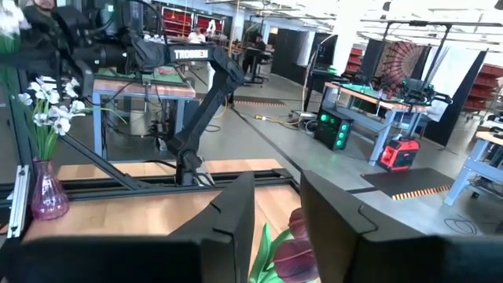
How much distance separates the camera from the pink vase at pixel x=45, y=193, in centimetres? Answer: 56.4cm
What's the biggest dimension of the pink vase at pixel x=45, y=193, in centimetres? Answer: 13.6cm
